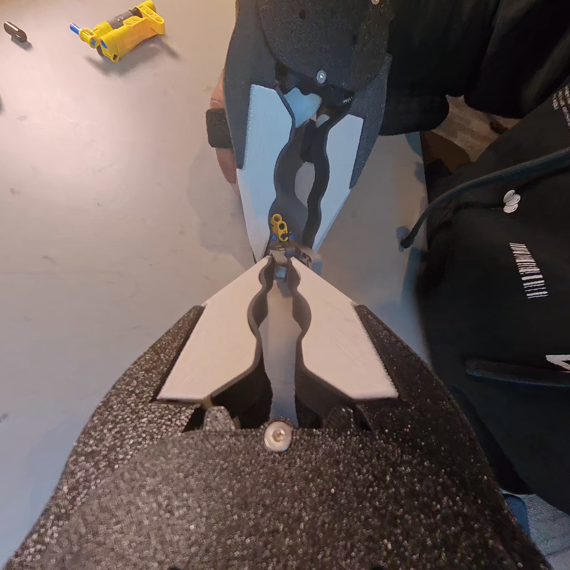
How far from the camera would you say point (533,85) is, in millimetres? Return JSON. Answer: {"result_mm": 229}
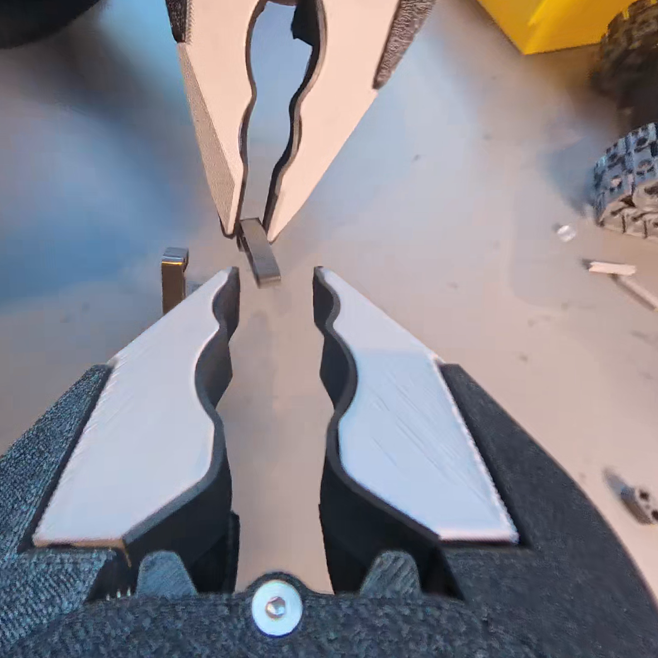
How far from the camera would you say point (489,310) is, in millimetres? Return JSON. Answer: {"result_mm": 231}
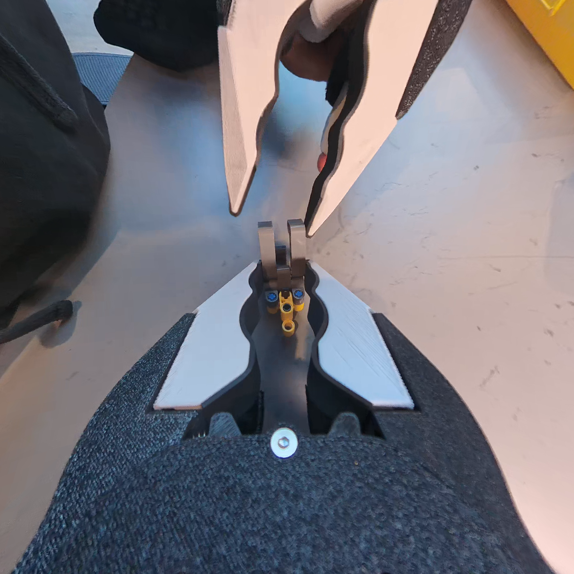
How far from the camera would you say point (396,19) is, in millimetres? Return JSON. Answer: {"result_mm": 91}
